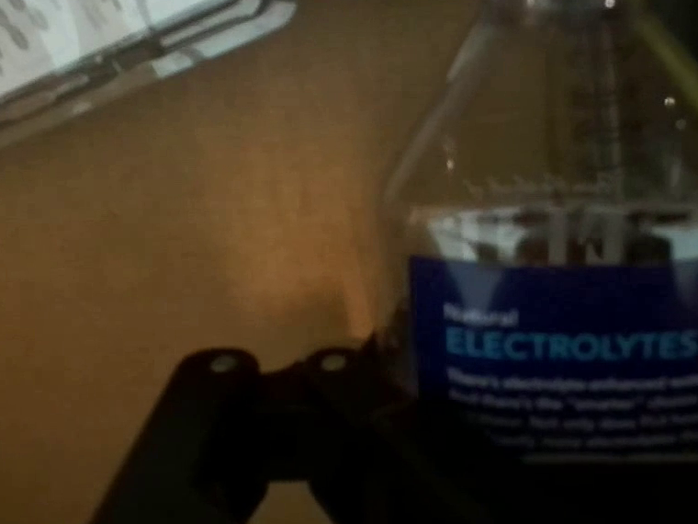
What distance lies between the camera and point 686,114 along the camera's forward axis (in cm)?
9.4

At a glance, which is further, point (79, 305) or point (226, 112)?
point (79, 305)

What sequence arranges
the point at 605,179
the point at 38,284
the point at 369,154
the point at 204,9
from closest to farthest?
the point at 605,179, the point at 204,9, the point at 369,154, the point at 38,284

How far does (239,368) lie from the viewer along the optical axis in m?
0.12

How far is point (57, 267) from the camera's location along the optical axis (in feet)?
0.63

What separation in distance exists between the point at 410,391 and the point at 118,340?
115mm

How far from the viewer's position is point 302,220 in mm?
175

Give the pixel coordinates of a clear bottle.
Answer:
(586, 172)

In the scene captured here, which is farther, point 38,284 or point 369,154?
point 38,284

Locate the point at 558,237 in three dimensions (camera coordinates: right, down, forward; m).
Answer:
(0.029, -0.003, 0.091)

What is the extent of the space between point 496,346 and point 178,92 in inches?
4.33

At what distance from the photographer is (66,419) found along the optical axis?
0.687 ft

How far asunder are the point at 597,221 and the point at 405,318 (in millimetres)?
33

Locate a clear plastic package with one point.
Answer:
(40, 17)

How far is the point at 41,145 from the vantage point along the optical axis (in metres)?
0.18

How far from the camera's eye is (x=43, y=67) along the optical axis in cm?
15.0

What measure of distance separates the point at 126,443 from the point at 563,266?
0.16m

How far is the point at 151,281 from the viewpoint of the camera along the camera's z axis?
0.19 metres

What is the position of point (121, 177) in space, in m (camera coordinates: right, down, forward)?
(-0.058, -0.022, 0.180)
